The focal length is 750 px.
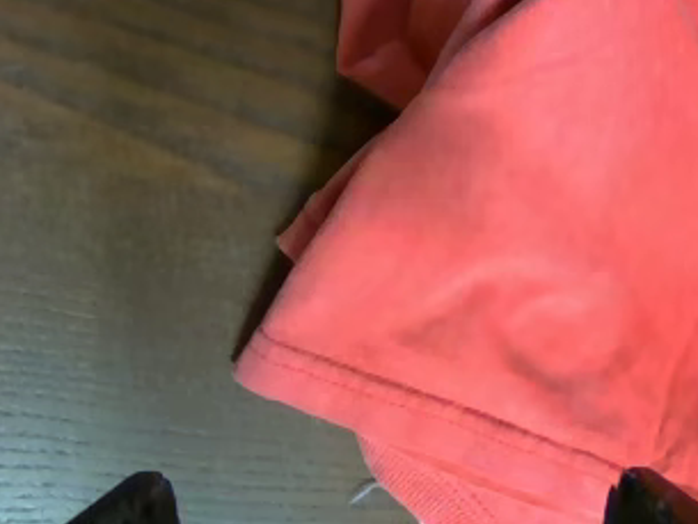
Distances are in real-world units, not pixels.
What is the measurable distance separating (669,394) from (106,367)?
18.5 centimetres

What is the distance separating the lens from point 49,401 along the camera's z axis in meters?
0.22

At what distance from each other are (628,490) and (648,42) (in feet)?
0.52

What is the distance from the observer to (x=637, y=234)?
23.6 centimetres

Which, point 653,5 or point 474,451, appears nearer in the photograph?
point 653,5

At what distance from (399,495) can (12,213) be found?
0.14m

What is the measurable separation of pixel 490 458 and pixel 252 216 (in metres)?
0.11

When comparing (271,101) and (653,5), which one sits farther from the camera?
(271,101)

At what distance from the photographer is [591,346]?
239 mm

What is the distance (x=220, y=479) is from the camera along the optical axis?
233mm

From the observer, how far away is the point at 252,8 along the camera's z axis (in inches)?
9.19

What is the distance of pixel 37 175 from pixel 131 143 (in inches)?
1.08

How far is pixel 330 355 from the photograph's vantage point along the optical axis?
0.22 m

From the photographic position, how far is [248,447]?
0.771 ft

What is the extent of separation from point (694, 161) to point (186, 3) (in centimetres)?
16.7

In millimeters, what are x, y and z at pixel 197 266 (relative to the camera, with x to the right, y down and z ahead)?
(-46, 1, 230)

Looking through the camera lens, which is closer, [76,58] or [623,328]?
[76,58]

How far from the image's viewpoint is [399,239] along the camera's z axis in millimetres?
211

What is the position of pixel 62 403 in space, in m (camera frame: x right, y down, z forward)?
(-0.082, 0.041, 0.220)

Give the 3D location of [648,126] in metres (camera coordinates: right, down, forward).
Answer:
(0.091, -0.041, 0.219)

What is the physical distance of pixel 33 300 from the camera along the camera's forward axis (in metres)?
0.22
